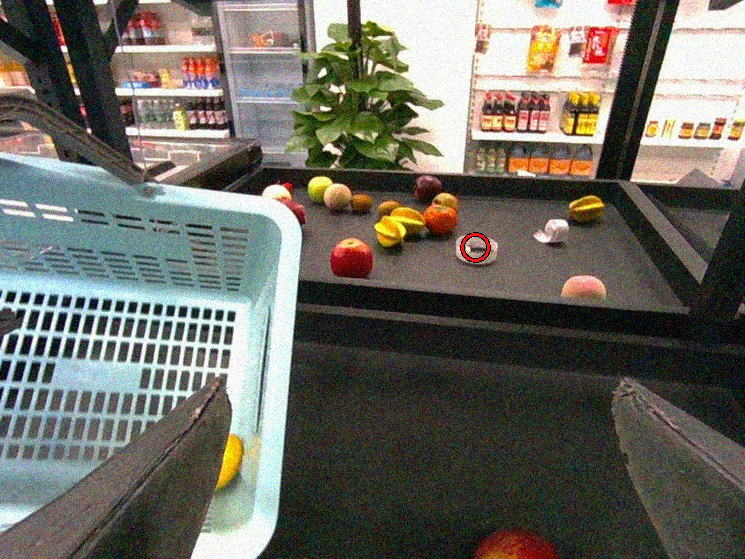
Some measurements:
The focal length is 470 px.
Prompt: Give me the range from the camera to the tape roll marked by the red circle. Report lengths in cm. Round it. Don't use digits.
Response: one hundred thirteen centimetres

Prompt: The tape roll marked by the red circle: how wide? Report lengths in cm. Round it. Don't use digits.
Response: ten centimetres

